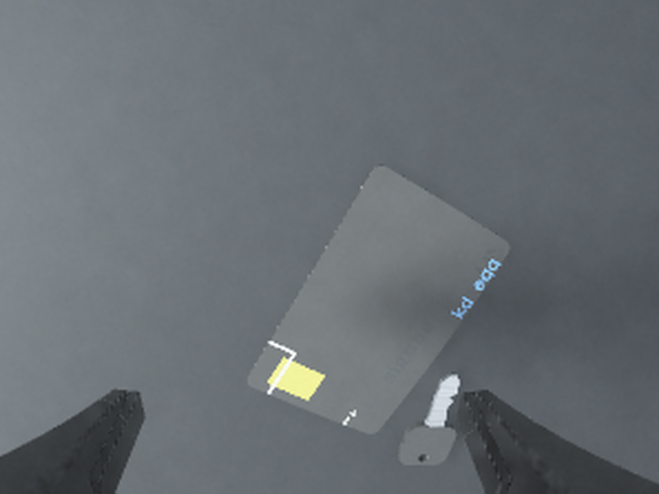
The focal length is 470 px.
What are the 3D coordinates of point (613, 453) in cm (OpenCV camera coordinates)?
(14.3, 10.2, 19.3)

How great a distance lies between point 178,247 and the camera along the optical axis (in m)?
0.139

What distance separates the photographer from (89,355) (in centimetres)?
14.9

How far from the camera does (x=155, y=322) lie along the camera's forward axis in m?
0.147

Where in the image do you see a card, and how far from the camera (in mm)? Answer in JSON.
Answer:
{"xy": [379, 304], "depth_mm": 151}

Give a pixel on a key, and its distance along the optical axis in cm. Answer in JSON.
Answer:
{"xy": [432, 430], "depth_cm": 16.9}

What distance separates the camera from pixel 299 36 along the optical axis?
12.3cm

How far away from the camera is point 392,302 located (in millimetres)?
151

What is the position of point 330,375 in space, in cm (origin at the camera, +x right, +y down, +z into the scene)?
(0.1, 4.4, 15.8)

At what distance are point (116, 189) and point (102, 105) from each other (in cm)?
2.6

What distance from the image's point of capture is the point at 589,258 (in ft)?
0.507

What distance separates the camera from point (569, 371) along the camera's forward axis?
170 mm

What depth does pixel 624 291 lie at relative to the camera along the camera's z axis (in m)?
0.161
